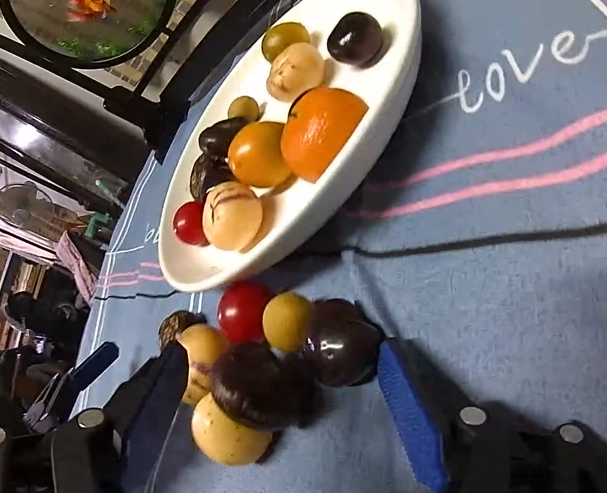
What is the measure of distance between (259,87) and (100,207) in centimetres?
187.0

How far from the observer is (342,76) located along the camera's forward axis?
21.3 centimetres

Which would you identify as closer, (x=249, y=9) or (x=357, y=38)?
(x=357, y=38)

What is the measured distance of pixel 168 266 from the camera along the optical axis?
23.5cm

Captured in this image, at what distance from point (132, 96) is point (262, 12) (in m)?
0.267

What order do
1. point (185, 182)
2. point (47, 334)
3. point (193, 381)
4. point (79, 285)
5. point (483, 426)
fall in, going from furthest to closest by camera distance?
point (47, 334)
point (79, 285)
point (185, 182)
point (193, 381)
point (483, 426)

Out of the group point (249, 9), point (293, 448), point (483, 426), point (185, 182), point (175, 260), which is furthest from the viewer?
point (249, 9)

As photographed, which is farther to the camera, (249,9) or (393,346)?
(249,9)

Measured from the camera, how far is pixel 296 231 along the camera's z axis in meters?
0.144

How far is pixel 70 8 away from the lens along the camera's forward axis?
1.145 ft

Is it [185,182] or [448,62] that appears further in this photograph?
[185,182]

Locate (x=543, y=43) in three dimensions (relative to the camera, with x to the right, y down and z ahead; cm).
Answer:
(9.8, -8.2, 10.5)

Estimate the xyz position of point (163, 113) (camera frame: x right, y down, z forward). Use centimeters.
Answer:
(-23.5, -22.7, 54.9)

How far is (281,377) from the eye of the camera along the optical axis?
0.126m

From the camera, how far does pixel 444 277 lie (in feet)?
0.385

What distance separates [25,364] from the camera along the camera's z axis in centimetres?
215.3

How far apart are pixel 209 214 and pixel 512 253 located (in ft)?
0.526

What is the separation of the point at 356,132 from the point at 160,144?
20.00 inches

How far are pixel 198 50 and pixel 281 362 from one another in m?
0.470

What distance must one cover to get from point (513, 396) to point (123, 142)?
1.791 meters

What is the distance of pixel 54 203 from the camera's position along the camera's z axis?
6.293 ft

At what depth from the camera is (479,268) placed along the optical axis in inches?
4.24

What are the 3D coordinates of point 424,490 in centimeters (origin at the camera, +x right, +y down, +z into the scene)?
(3.8, 7.4, 8.7)
